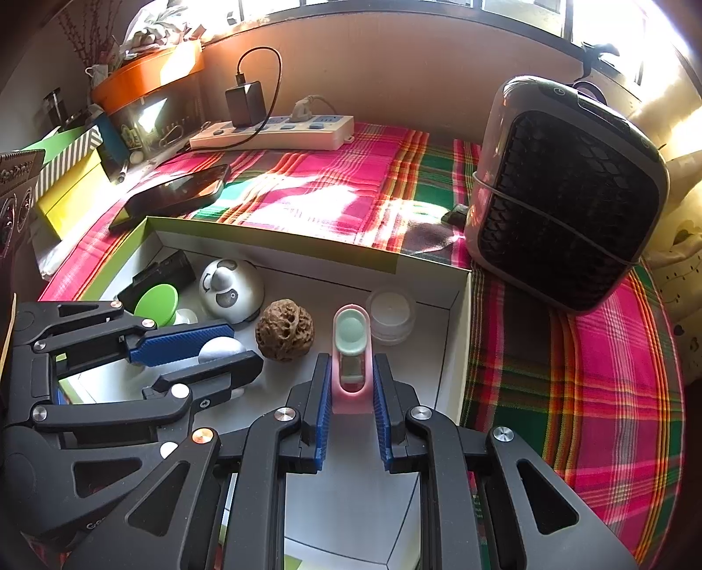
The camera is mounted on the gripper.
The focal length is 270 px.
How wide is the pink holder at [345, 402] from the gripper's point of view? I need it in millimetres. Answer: It's about 17 millimetres across.
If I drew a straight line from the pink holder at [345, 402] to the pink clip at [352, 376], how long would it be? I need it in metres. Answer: It comes to 0.011 metres.
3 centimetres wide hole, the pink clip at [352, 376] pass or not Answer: Yes
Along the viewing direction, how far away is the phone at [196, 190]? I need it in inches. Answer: 9.1 inches, roughly.
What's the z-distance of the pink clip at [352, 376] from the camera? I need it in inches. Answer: 4.3 inches.
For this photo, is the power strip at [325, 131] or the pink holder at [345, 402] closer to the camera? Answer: The nearer one is the pink holder.
